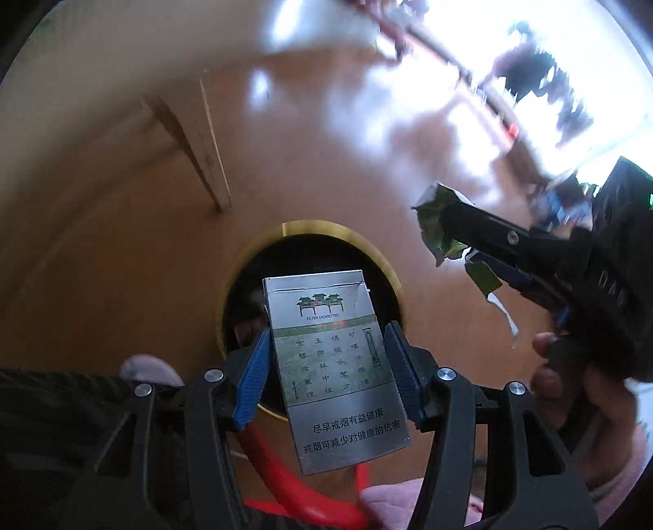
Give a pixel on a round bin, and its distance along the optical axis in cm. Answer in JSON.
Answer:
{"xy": [380, 261], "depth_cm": 32.0}

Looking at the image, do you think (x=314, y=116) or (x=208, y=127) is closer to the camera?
(x=208, y=127)

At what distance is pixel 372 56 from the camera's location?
1.137 m

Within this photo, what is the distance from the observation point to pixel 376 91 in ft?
3.205

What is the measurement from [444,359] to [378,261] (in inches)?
22.35

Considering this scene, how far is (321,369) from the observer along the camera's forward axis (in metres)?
0.106

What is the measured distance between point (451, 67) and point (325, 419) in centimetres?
349.4

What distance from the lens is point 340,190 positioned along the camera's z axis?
0.685 metres

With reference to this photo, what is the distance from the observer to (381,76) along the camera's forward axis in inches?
42.31

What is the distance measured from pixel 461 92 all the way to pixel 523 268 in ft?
8.879

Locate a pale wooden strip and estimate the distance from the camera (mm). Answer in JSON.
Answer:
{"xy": [204, 155], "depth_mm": 274}

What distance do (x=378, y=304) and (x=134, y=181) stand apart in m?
0.598

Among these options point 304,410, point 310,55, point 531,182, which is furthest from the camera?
point 531,182

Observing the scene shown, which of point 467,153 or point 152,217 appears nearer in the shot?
point 152,217

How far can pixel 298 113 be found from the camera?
2.317 feet

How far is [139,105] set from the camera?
452 millimetres

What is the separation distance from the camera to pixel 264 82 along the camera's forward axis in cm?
68.8

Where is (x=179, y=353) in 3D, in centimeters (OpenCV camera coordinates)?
(-29.2, 17.5, 41.5)

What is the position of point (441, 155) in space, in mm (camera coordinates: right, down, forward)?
(551, -530, 1044)
